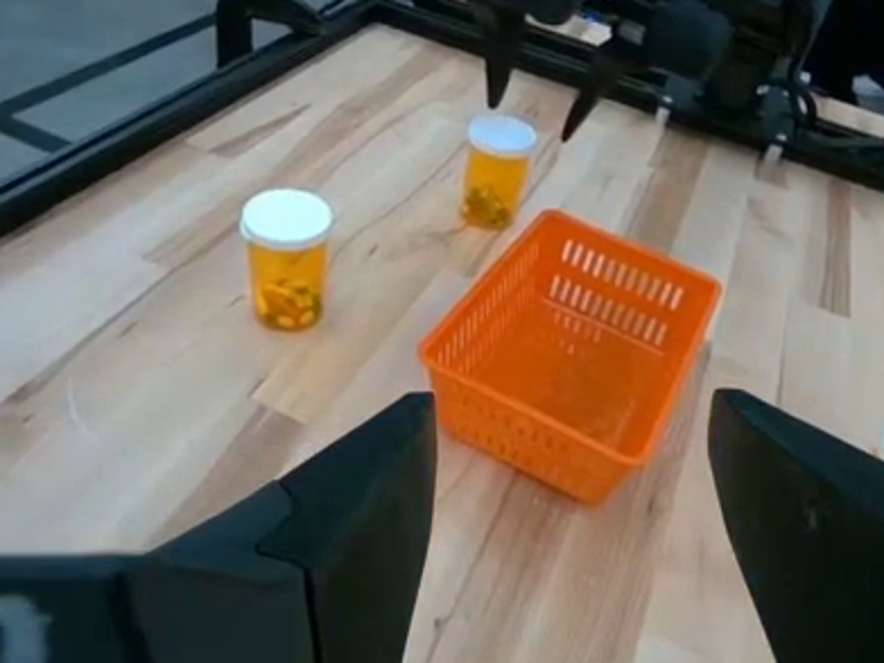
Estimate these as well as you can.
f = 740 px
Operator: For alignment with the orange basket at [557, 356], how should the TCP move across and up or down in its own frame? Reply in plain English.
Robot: Shift 0.6 inches to the right and 4.8 inches down.
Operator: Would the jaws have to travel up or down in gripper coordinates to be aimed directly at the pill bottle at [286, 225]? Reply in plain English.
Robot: In the tool frame, pointing straight at the pill bottle at [286, 225] requires the gripper to move down.
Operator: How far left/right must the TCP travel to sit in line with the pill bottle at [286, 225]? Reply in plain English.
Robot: Maybe 4.9 inches to the left.
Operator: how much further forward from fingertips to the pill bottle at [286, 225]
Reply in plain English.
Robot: About 10.3 inches.
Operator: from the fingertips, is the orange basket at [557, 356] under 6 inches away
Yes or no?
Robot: no
